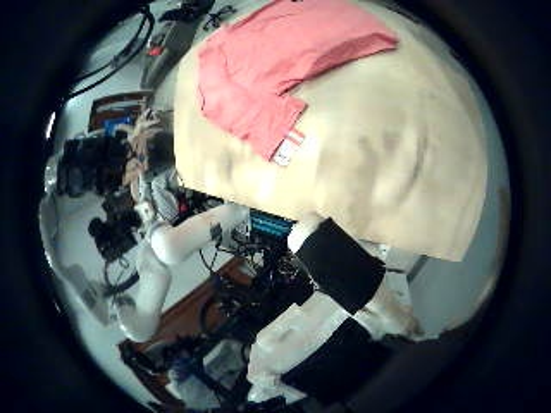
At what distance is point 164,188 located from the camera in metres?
1.055

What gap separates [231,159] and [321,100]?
293mm

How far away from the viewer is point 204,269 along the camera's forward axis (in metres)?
1.394

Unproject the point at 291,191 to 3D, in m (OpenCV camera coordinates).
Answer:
(0.051, -0.028, 0.319)

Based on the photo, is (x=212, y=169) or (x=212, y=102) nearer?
(x=212, y=102)

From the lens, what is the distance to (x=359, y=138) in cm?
20.3

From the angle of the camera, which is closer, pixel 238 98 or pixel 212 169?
pixel 238 98

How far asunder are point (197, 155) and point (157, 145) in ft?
5.590

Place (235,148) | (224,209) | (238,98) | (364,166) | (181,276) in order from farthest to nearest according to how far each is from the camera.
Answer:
(181,276), (224,209), (235,148), (238,98), (364,166)

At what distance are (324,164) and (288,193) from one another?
11.3cm

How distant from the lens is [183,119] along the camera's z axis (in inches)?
18.05

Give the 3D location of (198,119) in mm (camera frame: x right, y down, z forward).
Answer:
(-279, -323, 405)

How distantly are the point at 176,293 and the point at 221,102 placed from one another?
1.725 metres

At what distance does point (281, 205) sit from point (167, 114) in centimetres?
306.3

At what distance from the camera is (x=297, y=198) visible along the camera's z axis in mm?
317

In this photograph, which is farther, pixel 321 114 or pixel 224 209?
pixel 224 209

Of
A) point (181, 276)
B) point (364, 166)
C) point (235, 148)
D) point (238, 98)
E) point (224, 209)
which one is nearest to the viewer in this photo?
point (364, 166)

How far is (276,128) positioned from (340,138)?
0.452 feet

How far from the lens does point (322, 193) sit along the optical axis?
280 millimetres

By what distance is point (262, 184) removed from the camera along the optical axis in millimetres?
357

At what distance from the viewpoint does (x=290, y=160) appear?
293mm

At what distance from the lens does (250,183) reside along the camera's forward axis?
0.377 meters

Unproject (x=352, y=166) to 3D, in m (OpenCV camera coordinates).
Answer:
(0.162, -0.074, 0.229)
